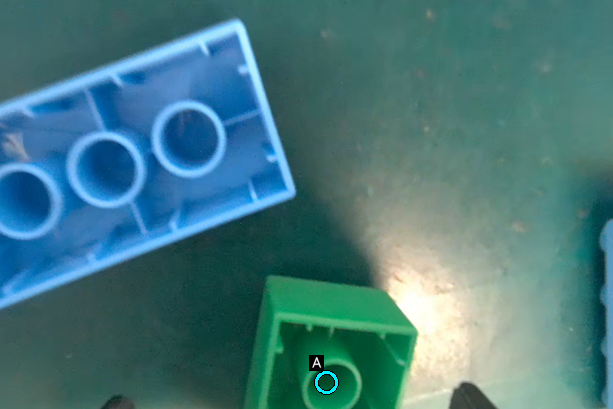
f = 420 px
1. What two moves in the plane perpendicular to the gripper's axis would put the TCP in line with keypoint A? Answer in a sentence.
The horizontal and vertical correction to target keypoint A is 1.1 centimetres to the right and 0.2 centimetres up.
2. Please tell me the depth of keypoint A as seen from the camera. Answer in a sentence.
The range from the camera to keypoint A is 9.7 centimetres.
